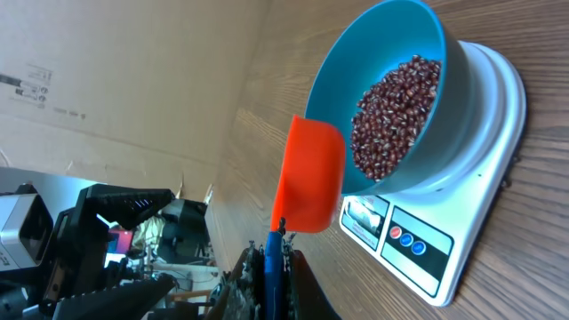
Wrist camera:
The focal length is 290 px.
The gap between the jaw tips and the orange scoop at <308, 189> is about 5.0 cm.
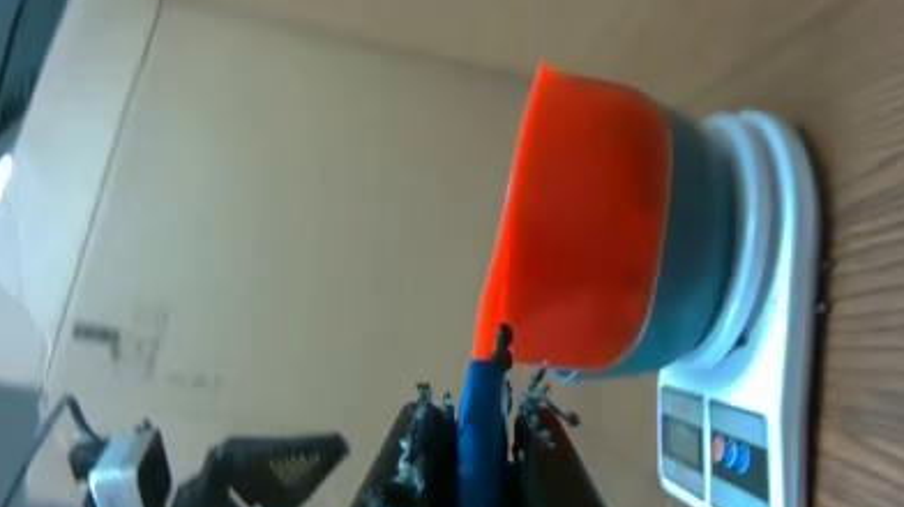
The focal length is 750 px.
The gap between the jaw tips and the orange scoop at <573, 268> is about 23.4 cm.
